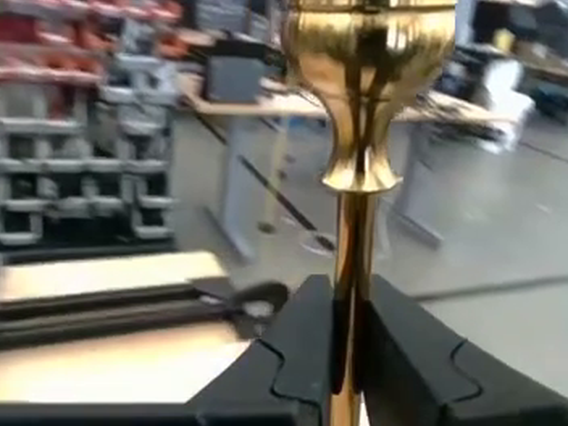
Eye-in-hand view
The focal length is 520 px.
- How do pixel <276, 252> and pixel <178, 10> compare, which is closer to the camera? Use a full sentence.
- Comparing pixel <276, 252> and pixel <178, 10>, the smaller distance from the camera belongs to pixel <178, 10>.
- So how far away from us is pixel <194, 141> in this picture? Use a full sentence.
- Pixel <194, 141> lies at roughly 4.09 metres from the camera.
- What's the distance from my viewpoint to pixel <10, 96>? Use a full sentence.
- The depth of pixel <10, 96> is 1.92 metres.
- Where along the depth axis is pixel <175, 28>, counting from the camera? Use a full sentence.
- The camera is separated from pixel <175, 28> by 2.06 metres.
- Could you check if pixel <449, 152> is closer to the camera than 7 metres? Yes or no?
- Yes
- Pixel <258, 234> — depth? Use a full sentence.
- Seen from the camera, pixel <258, 234> lies at a depth of 2.79 metres.
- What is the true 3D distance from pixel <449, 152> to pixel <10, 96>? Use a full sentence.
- Measured in 3D, the distance from pixel <449, 152> to pixel <10, 96> is 3.82 metres.
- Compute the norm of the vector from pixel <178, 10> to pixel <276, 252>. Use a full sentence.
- The vector from pixel <178, 10> to pixel <276, 252> has a length of 1.23 metres.
